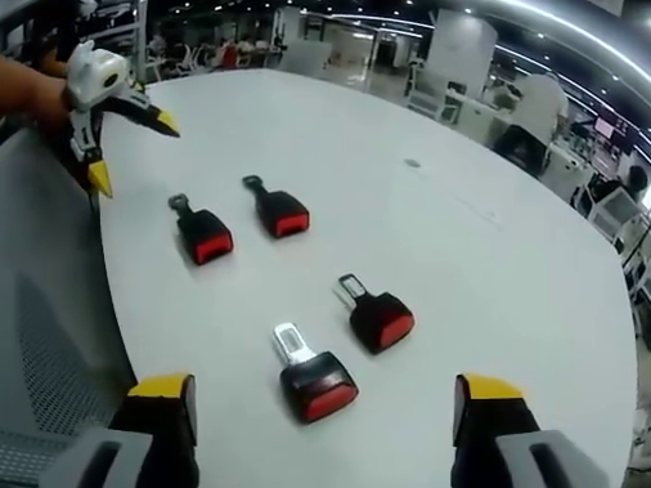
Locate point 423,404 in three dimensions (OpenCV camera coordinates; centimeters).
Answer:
(9.0, 14.2, 20.3)

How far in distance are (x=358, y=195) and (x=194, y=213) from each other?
26.7 cm

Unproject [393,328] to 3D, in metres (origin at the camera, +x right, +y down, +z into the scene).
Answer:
(0.063, 0.077, 0.237)

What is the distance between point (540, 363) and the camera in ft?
0.809

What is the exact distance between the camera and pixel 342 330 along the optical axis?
0.255m

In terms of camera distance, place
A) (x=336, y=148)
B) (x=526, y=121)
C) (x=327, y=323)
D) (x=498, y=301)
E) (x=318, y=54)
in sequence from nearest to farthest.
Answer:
(x=327, y=323)
(x=498, y=301)
(x=336, y=148)
(x=318, y=54)
(x=526, y=121)

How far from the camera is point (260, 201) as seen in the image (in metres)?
0.357

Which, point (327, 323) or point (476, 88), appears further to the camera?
point (476, 88)

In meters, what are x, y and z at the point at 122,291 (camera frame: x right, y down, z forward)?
(-0.221, 0.048, 0.236)

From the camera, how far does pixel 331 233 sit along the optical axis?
1.200ft

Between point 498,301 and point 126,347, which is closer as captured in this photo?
point 126,347

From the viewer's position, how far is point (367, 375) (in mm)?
221

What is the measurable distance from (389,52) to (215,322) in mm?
5886

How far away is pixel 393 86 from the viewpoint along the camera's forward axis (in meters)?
4.423

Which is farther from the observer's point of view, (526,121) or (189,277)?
(526,121)

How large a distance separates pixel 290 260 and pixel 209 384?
0.168m

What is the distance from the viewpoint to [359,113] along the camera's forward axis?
920 millimetres

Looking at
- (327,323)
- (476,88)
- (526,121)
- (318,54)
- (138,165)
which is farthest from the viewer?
(476,88)

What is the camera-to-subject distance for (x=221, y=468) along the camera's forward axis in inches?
5.44

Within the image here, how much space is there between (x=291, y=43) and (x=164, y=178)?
67.45 inches

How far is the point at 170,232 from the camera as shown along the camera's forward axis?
1.047 ft

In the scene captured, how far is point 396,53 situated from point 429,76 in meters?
2.379

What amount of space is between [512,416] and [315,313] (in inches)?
8.53
